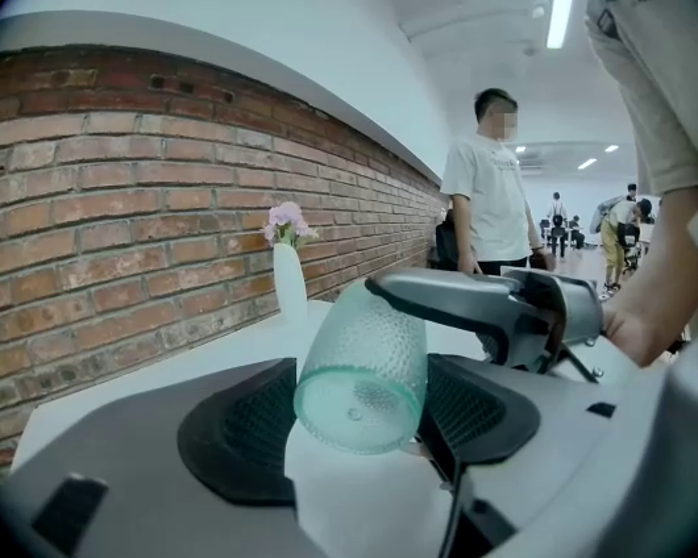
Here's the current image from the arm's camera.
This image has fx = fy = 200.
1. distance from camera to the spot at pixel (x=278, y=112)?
Approx. 486 mm.
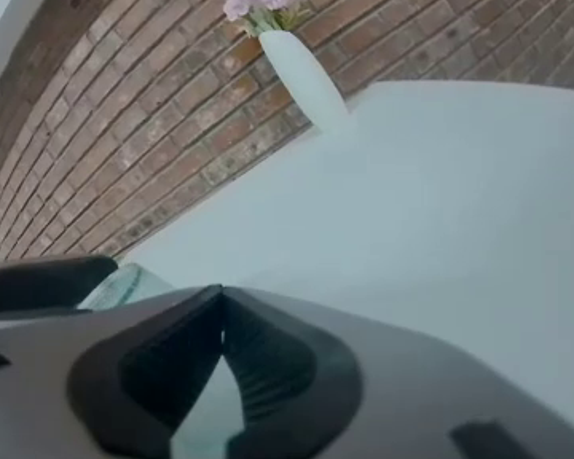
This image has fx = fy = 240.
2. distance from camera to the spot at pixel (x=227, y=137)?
Approx. 490 mm.
